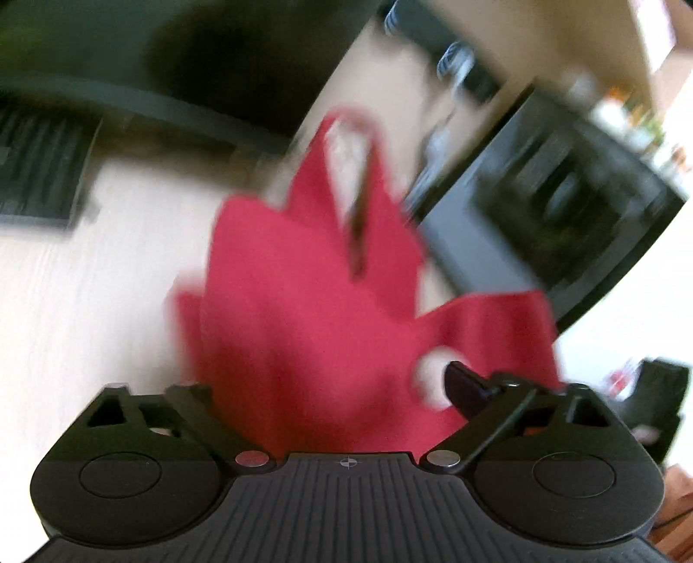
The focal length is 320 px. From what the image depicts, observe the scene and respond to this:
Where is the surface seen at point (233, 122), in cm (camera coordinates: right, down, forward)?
(-10.1, -13.7, 24.9)

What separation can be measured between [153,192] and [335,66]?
218mm

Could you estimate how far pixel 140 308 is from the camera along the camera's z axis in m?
0.195

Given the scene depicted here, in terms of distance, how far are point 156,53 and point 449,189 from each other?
0.520m

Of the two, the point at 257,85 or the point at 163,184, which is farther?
the point at 163,184

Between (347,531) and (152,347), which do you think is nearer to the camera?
(347,531)

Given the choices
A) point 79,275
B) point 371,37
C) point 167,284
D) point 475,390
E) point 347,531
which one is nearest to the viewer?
point 347,531

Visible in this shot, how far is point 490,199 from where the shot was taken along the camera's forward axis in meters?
0.504

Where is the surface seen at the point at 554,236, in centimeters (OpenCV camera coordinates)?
(30.6, -6.3, 41.3)

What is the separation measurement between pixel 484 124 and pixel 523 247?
0.277 m

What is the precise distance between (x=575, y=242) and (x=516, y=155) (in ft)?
0.595

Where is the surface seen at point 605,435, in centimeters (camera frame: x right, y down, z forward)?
(6.2, 3.8, 5.3)

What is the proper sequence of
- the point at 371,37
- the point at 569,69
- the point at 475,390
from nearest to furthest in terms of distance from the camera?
the point at 475,390 → the point at 371,37 → the point at 569,69

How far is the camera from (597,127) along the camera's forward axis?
349 mm

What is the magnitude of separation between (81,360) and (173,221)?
170mm

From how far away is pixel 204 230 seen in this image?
0.972ft

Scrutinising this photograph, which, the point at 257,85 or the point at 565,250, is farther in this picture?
the point at 565,250

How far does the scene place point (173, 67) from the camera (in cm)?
18.9

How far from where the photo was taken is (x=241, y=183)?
40.3 cm

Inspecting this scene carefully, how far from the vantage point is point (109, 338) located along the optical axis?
6.52 inches

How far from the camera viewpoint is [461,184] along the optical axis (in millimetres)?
552

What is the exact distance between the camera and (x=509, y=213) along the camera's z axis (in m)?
0.475

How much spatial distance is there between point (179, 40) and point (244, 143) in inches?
4.65
